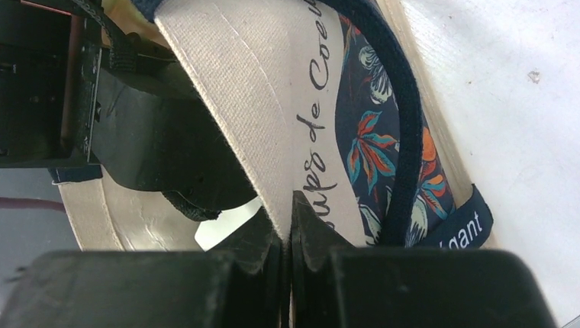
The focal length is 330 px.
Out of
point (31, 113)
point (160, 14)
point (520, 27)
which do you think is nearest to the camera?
point (160, 14)

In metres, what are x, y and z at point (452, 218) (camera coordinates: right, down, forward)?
(0.156, 0.053, 0.317)

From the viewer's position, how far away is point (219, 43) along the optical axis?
0.371 feet

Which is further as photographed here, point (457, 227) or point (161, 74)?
point (457, 227)

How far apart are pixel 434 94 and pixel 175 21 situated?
27.7 centimetres

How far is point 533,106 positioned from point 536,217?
0.105 m

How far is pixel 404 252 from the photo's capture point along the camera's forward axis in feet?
0.111

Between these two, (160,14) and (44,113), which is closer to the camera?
(160,14)

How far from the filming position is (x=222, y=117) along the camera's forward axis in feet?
0.348

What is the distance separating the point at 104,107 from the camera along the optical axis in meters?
0.139

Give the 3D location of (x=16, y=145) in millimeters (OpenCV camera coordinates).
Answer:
(-114, -8, 138)

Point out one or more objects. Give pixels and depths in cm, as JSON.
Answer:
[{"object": "tote", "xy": [239, 89], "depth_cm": 11.3}]

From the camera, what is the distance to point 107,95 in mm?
137

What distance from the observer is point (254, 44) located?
0.123m

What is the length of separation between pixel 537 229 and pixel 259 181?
0.320 m

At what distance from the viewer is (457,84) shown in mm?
311

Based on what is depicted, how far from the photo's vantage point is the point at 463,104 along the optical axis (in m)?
0.312

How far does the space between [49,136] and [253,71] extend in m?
0.101
